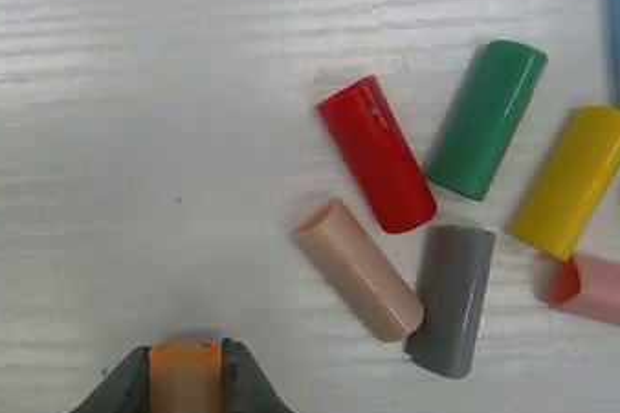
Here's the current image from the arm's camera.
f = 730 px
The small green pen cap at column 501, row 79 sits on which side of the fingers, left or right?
right

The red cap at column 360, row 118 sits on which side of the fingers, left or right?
right

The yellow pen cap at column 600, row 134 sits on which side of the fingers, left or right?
right

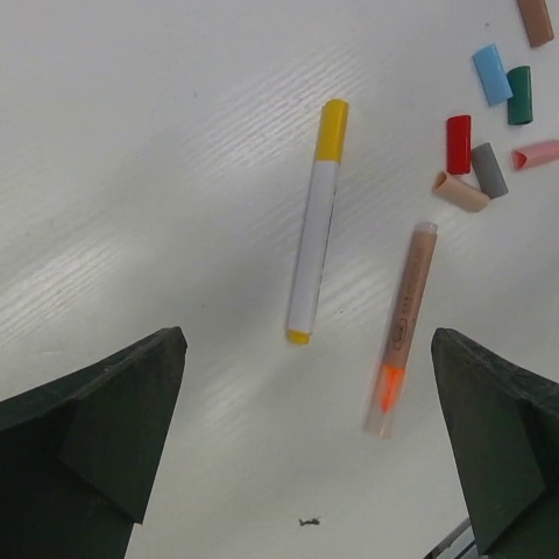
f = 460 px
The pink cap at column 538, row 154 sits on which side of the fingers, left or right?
right

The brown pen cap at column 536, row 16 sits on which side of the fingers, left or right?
right

